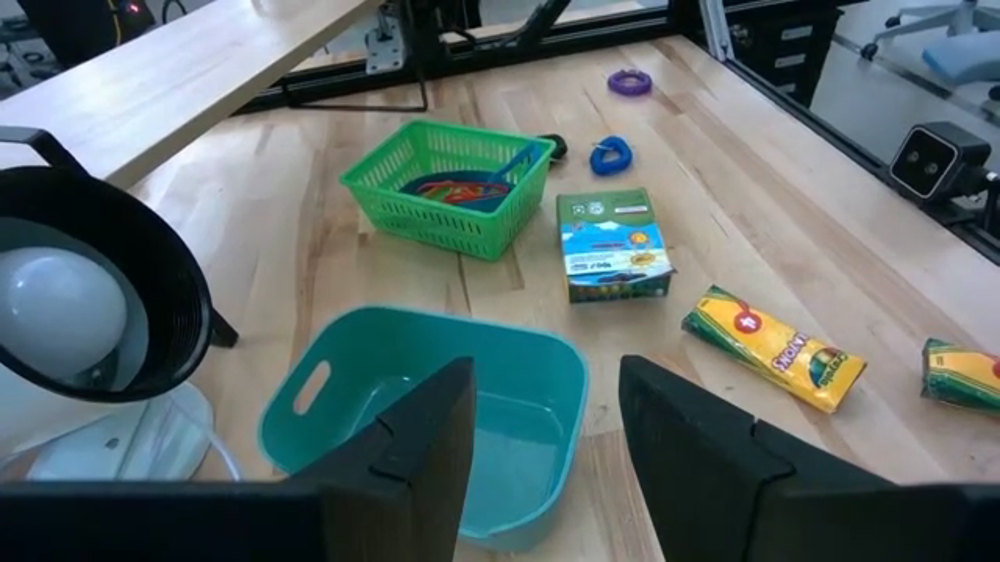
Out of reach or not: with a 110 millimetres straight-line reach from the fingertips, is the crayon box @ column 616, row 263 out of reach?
Yes
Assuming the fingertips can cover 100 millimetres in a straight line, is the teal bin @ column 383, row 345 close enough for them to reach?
No
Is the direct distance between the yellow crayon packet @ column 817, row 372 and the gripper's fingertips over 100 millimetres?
Yes
